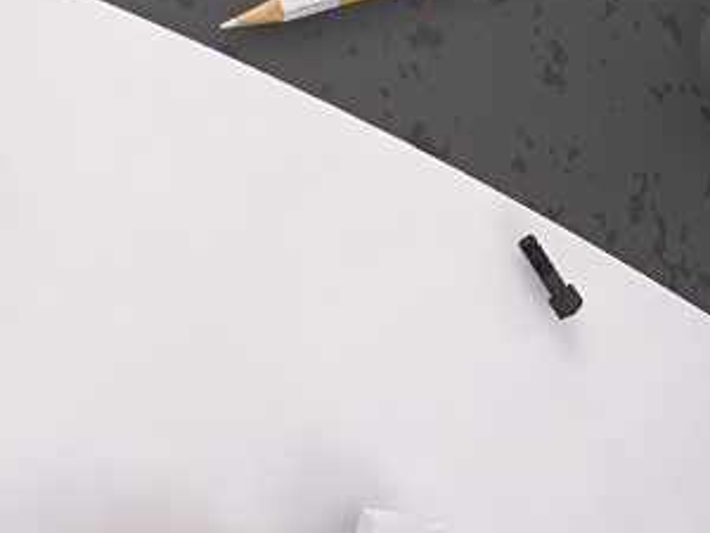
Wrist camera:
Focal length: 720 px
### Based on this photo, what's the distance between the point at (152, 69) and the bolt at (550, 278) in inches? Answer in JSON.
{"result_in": 5.1}

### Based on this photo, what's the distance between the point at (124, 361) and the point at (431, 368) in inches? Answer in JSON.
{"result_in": 3.4}

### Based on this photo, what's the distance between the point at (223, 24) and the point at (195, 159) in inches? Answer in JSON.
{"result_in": 1.5}

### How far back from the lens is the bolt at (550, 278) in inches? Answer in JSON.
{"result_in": 8.6}

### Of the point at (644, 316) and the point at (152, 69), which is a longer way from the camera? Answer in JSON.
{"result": "point at (644, 316)"}

